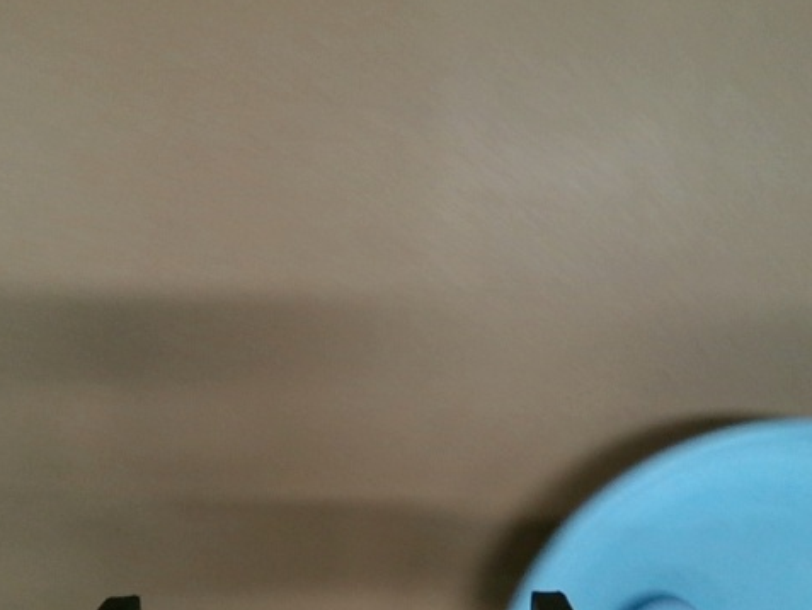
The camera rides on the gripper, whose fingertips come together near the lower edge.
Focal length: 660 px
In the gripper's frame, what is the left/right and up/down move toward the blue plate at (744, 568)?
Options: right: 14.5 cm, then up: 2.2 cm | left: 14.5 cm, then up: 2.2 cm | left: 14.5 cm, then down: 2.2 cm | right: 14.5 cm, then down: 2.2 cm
right: 14.5 cm, then down: 2.2 cm

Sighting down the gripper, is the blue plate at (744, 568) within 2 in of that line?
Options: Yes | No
No

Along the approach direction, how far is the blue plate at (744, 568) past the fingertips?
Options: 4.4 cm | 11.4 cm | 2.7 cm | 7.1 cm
7.1 cm

